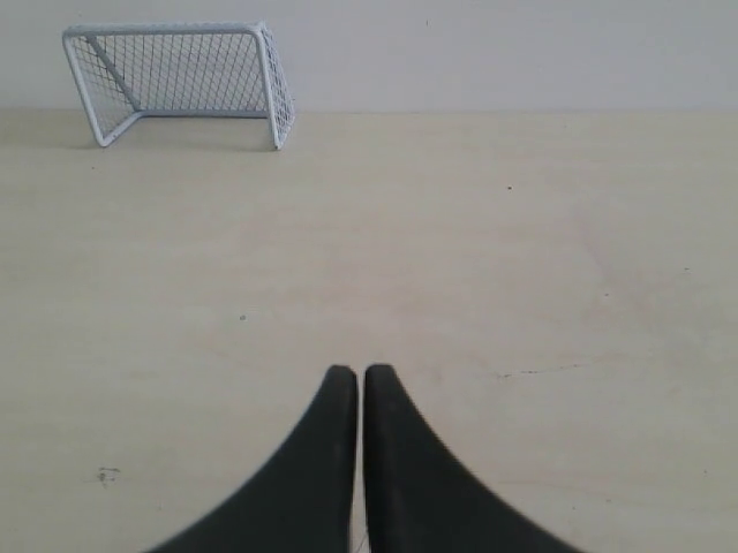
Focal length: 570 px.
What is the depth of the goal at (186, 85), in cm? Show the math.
Physical size ≈ 21.1 cm
Endpoints: (78, 88), (286, 84)
Size in the image = √((286 − 78)² + (88 − 84)²) = 208 px
Depth = focal length × physical size ÷ size in the image = 570 × 21.1 ÷ 208 = 57.8 cm
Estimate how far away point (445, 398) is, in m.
0.329
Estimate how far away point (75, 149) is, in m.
0.619
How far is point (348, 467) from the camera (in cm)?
8.0
